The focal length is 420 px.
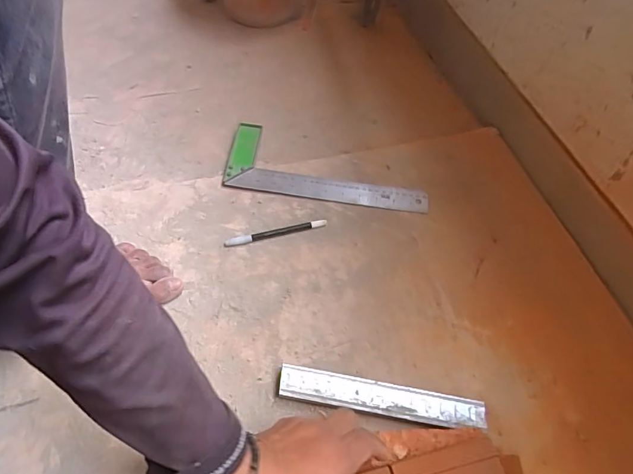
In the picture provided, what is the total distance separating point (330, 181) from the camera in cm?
63.3

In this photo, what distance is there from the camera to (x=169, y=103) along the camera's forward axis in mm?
701

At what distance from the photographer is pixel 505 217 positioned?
2.059ft

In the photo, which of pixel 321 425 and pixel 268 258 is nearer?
pixel 321 425

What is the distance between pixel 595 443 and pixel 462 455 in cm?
18.2

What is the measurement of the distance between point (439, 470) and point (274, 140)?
1.642 feet

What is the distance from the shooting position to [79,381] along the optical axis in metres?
0.257

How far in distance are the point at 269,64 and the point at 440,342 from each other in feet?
1.888

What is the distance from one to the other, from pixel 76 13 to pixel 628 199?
0.989m

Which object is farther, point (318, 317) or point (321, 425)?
point (318, 317)

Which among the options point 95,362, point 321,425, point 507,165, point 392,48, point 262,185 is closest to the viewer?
point 95,362

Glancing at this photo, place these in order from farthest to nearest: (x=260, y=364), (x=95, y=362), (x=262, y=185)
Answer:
(x=262, y=185) → (x=260, y=364) → (x=95, y=362)

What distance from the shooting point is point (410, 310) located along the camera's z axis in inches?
21.33

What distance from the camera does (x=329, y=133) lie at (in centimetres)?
70.1

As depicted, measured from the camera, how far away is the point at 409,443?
1.362 feet

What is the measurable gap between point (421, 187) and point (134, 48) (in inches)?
24.00

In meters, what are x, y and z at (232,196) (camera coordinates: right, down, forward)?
(-0.124, -0.060, 0.606)

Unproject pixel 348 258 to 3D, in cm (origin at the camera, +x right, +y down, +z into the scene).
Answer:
(4.3, 3.0, 57.5)

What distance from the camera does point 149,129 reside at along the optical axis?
0.666 metres

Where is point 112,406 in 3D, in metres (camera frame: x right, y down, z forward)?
(-0.135, 0.112, 0.264)

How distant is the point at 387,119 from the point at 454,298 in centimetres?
33.6

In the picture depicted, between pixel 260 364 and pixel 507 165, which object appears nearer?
pixel 260 364

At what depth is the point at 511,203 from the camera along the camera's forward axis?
64.4 cm
